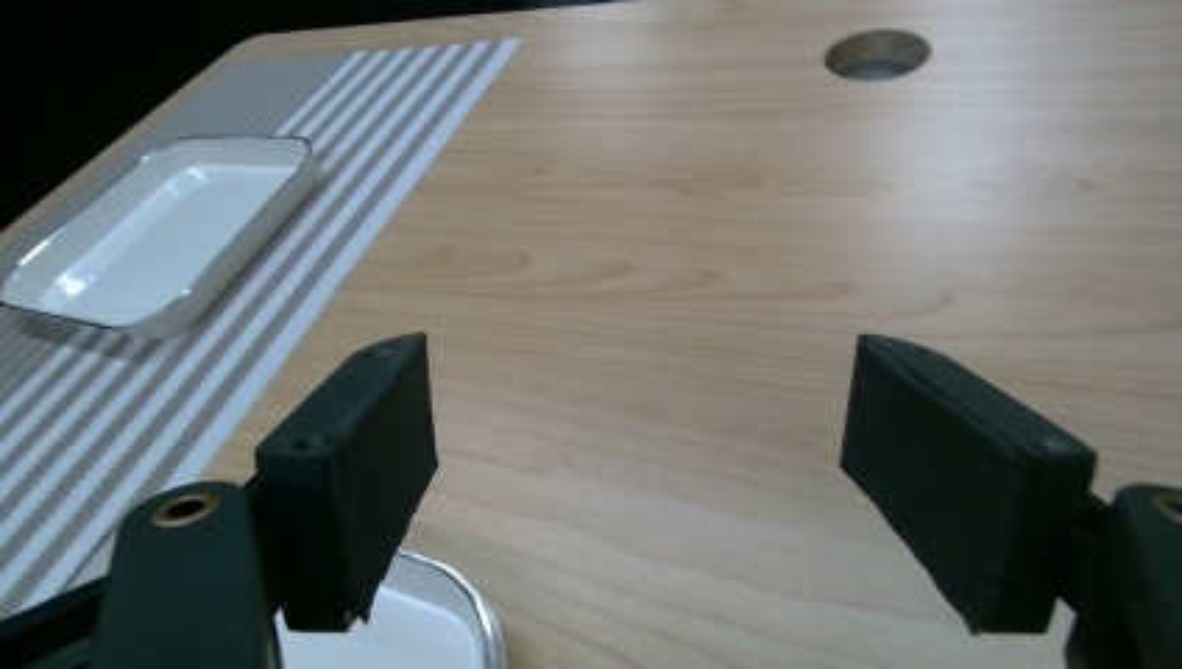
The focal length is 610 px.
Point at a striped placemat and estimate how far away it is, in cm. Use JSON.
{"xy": [124, 408], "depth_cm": 27.6}
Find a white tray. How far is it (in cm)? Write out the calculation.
Location: (132, 268)
Endpoints: (71, 318), (296, 137)
Apparent size = sqrt((296 - 71)**2 + (318 - 137)**2) = 289 px
Real size ~ 16.3 cm
Depth = focal length * real size / apparent size = 610 * 16.3 / 289 = 34.4 cm
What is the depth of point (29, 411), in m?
0.295
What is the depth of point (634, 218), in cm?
27.2
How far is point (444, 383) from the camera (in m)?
0.239
